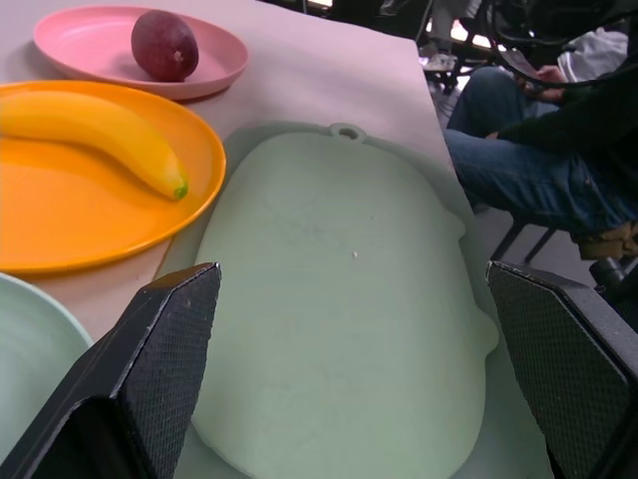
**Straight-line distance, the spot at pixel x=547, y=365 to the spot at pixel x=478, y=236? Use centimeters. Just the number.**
24.2

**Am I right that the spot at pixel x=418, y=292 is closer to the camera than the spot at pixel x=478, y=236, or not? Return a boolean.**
True

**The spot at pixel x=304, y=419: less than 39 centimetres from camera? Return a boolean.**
True

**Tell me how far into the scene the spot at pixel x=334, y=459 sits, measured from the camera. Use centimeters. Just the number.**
16.3

